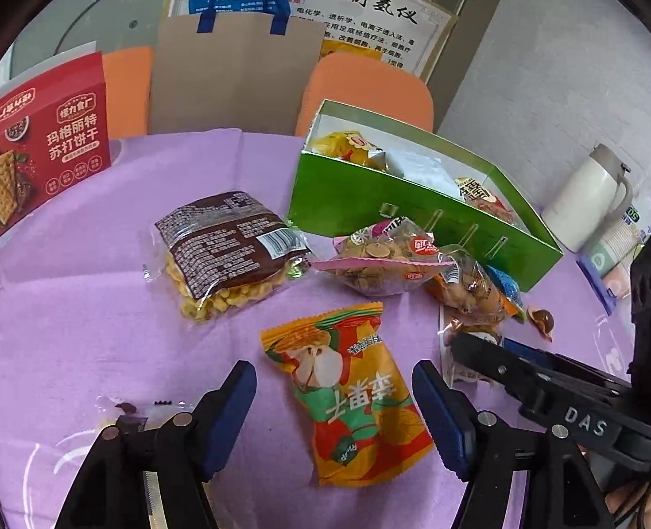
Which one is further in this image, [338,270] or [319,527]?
[338,270]

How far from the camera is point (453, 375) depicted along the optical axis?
0.505 ft

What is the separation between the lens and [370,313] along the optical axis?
0.145 m

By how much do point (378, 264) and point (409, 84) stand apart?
66.5 centimetres

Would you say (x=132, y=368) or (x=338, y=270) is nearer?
(x=132, y=368)

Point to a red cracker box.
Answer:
(36,159)

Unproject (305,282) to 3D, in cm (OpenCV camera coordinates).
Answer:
(-1.3, 1.2, 18.4)

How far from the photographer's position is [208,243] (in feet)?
0.480

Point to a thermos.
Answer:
[590, 199]

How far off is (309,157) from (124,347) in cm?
16.5

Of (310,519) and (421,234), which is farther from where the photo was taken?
(421,234)

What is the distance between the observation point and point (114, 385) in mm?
103

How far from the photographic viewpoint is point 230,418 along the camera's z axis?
77 mm

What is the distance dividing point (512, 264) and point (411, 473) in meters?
0.215

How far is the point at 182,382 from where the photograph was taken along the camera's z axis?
4.65 inches

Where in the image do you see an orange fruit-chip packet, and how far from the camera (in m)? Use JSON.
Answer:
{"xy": [351, 394], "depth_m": 0.119}

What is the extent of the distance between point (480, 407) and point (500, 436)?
11.5cm

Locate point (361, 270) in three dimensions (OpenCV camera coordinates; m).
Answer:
(0.021, 0.004, 0.161)

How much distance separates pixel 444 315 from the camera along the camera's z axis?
0.193 meters

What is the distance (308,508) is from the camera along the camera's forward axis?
89 mm
